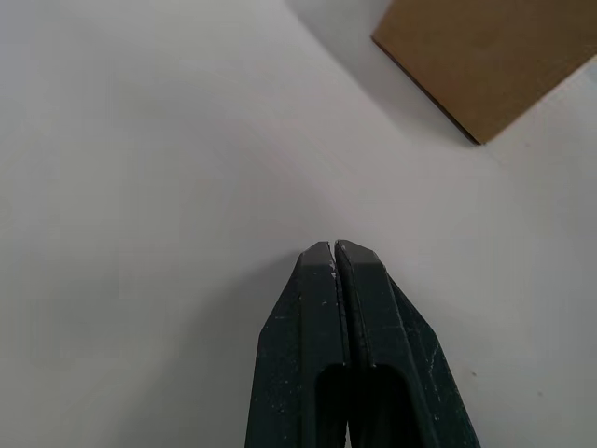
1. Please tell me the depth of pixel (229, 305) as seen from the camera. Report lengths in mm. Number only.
92
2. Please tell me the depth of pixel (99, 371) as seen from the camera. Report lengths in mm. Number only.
78
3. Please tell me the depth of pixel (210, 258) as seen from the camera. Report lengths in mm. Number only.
97
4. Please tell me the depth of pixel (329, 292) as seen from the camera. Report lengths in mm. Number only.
69
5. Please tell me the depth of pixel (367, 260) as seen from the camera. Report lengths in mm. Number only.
78
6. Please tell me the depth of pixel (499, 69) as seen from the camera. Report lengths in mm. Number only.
137
